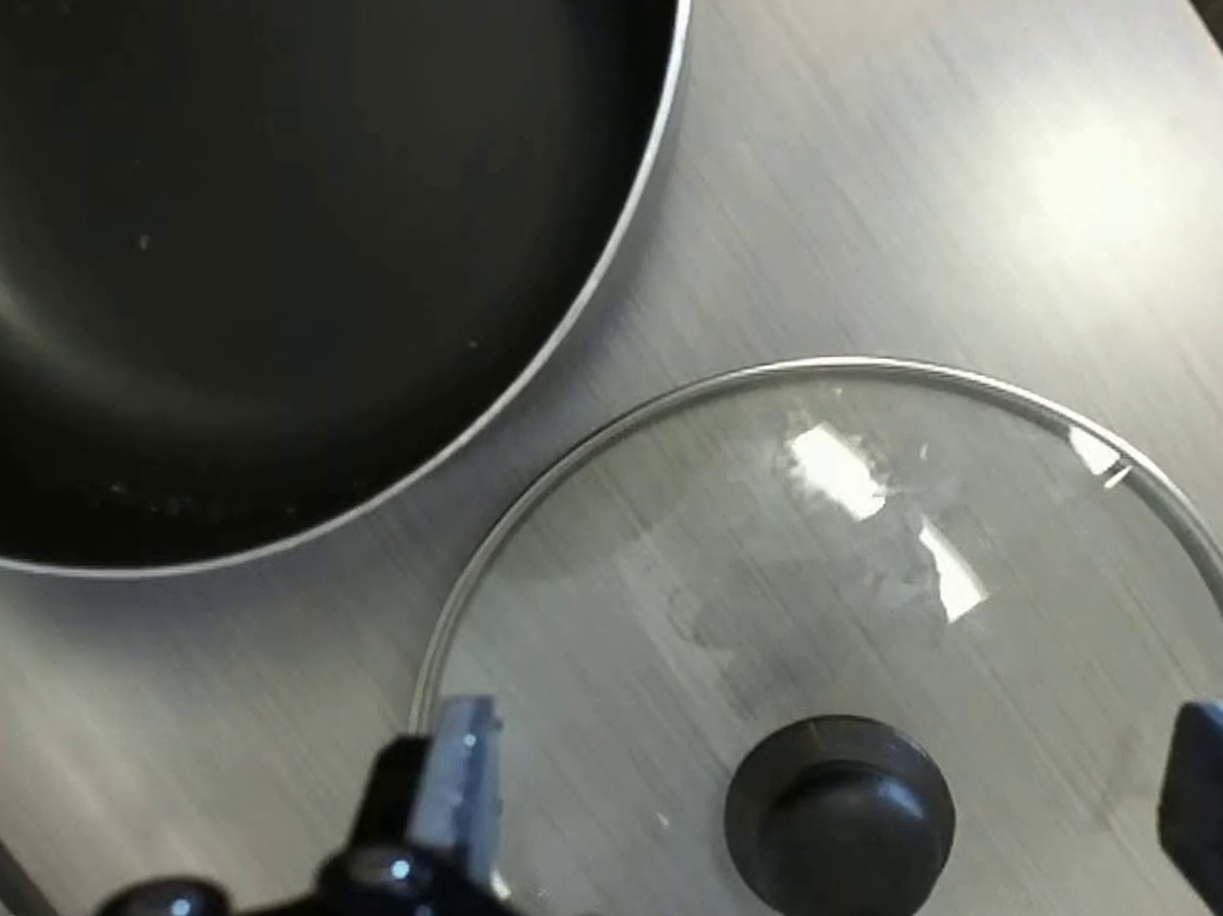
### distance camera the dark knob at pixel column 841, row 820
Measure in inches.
I'd estimate 12.0 in.

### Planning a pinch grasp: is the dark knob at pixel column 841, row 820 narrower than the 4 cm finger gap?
no

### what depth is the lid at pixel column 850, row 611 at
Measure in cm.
The camera is 35.8 cm from the lid at pixel column 850, row 611.

